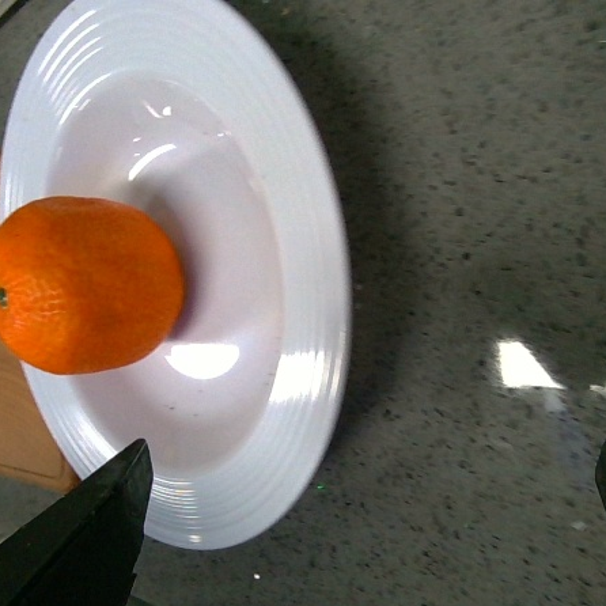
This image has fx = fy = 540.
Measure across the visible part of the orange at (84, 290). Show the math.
Actual size ≈ 6.6 cm
Opposite edges: (84, 199), (84, 372)
Size in the image = 372 − 199 = 173 px
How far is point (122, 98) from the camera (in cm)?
20.7
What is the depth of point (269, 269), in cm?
20.2
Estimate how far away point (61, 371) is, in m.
0.20
